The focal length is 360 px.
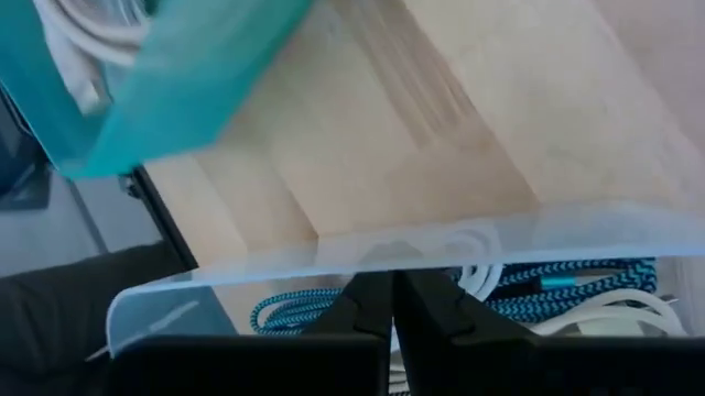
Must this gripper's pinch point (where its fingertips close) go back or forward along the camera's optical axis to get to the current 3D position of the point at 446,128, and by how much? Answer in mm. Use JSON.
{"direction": "forward", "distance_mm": 33}

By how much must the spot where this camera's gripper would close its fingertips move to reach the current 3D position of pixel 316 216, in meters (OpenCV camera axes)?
(-0.029, -0.011, 0.068)

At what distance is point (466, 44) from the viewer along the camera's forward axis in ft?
0.44

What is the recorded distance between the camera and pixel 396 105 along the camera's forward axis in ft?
0.49

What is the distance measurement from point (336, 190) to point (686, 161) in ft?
0.42

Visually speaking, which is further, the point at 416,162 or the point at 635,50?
the point at 416,162

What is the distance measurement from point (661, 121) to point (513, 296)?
0.248ft

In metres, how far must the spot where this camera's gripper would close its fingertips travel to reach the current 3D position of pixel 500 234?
0.06

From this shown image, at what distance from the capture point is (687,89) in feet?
0.36

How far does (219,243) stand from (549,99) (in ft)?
0.60

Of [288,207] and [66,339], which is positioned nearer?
[288,207]

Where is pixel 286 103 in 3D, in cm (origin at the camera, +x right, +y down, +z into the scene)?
(-3.2, -4.7, 17.3)

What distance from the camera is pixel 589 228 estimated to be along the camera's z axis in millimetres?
124

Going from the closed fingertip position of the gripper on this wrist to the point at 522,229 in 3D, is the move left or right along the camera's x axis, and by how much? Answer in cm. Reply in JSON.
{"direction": "right", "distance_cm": 5.4}

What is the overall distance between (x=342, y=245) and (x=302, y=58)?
0.291ft

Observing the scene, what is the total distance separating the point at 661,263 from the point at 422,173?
8.8 cm

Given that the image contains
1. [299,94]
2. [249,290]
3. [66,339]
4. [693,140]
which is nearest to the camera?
[693,140]

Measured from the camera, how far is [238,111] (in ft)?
0.61

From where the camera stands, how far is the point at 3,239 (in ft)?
3.76

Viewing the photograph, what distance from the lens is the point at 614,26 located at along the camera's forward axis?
0.11m

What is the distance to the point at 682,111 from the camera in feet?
0.36

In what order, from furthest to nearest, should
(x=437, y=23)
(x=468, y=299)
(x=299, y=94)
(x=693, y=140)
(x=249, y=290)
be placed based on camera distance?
(x=249, y=290) → (x=299, y=94) → (x=437, y=23) → (x=693, y=140) → (x=468, y=299)

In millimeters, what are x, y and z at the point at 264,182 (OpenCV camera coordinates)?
(-47, -10, 188)

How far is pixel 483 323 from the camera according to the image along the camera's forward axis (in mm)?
60

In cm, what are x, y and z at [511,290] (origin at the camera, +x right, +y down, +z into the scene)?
(6.0, 3.5, 13.5)

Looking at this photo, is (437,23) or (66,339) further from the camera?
(66,339)

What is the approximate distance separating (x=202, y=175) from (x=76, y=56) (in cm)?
7.9
